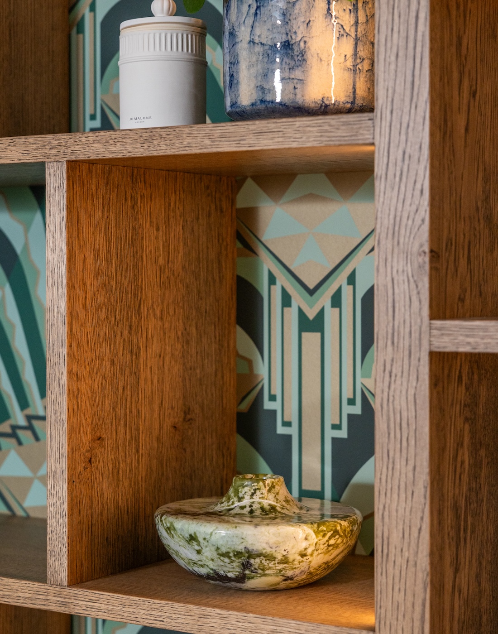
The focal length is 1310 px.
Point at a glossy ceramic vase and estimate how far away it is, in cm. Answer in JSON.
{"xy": [258, 534], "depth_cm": 134.6}
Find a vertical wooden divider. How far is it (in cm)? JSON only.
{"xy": [136, 359], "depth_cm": 150.0}
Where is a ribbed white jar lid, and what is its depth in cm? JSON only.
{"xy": [165, 23], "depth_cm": 141.4}
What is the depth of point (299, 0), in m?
1.320
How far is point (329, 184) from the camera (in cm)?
161.0
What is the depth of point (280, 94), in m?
1.328
